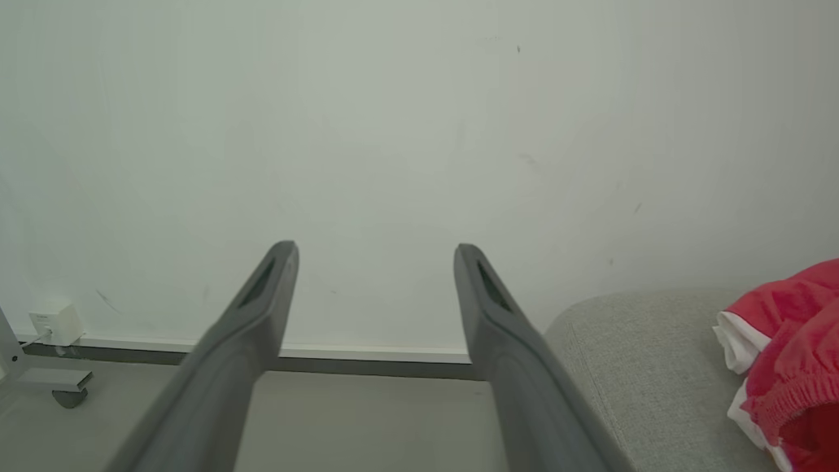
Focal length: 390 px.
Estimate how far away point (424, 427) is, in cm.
69.5
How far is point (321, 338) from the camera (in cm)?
81.1
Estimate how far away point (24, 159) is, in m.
0.772
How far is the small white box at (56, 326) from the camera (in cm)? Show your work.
Real span: about 9.7 cm
Opposite edges: (36, 331), (80, 321)
Span in the image = sqrt((80 - 36)^2 + (331 - 321)^2) = 45 px
Depth = focal length * real span / span in the image = 390 * 9.7 / 45 = 84.1 cm
